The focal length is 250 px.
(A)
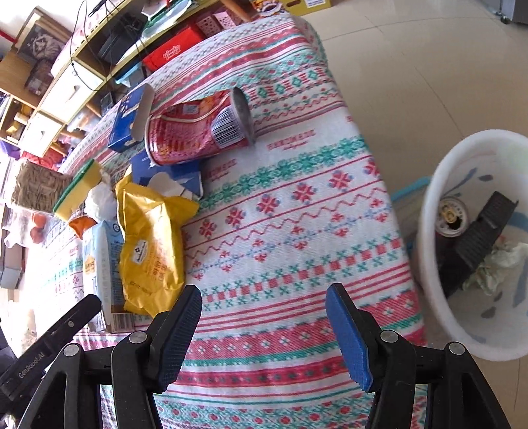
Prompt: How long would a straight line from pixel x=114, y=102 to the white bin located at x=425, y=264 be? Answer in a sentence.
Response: It comes to 1.200 meters.

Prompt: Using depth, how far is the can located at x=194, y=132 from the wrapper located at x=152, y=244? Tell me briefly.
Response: Approximately 0.106 meters.

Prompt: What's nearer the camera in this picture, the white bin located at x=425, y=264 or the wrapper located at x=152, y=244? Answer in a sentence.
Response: I'd say the white bin.

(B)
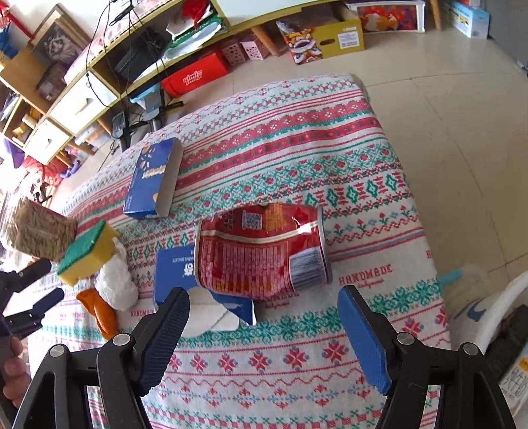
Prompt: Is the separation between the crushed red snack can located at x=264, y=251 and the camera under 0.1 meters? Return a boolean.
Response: false

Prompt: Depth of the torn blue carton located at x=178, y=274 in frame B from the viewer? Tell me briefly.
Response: Around 0.194 meters.

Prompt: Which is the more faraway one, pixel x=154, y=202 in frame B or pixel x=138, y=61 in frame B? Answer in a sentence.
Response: I think pixel x=138, y=61 in frame B.

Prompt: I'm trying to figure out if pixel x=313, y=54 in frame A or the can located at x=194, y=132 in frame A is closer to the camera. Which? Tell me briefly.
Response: The can located at x=194, y=132 in frame A, it seems.

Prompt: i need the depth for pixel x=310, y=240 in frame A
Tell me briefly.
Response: Approximately 0.171 meters.

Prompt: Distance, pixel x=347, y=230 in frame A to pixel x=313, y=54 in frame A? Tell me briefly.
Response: Roughly 0.196 meters.

